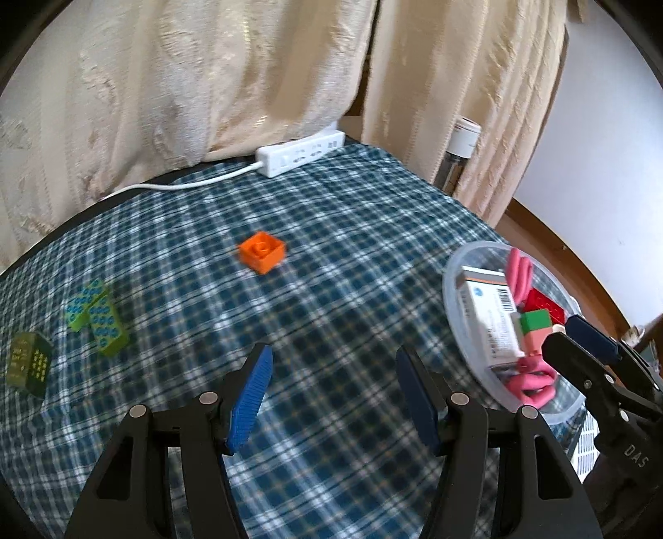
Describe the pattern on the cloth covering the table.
The cloth has a plaid pattern of dark blue and teal with white lines.
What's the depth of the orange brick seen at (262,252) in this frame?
0.23 meters.
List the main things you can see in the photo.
Curtains, power strip, toy blocks, tablecloth, plastic container, gripper jaws
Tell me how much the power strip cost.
Can't tell its price from the photo
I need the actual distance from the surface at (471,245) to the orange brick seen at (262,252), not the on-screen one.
0.23 meters.
